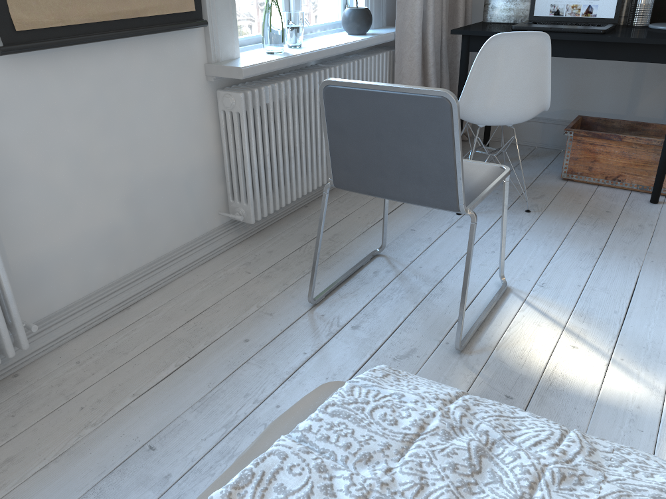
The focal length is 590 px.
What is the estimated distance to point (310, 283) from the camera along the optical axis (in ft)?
6.69

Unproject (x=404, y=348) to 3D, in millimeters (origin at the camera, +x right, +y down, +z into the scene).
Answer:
(224, 313, 1849)

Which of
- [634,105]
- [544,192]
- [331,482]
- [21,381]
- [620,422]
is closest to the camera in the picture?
[331,482]

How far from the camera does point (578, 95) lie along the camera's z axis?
11.7 ft

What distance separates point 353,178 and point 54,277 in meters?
1.01

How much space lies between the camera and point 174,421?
1.57m

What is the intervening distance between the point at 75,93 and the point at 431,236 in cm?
151

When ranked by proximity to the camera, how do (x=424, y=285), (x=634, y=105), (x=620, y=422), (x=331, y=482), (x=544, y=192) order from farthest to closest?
(x=634, y=105)
(x=544, y=192)
(x=424, y=285)
(x=620, y=422)
(x=331, y=482)

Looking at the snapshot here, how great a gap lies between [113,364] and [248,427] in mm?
531

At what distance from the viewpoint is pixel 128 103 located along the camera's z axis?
1.99 m

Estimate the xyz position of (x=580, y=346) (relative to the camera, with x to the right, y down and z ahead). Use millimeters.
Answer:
(776, 304, 1846)

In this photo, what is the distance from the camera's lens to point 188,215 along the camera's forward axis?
2.34 m

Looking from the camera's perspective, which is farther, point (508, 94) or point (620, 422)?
point (508, 94)

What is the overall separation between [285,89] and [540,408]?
1617mm

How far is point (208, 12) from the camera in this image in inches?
85.6

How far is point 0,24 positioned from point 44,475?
3.81ft

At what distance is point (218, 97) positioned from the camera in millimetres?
2304

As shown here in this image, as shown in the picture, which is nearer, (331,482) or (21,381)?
(331,482)

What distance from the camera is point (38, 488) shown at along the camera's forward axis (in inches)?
54.2

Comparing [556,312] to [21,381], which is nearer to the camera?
[21,381]

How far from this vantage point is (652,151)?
2930 mm

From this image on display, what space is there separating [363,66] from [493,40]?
2.48 feet

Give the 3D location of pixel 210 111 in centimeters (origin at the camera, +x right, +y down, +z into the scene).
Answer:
(-48, -54, 232)
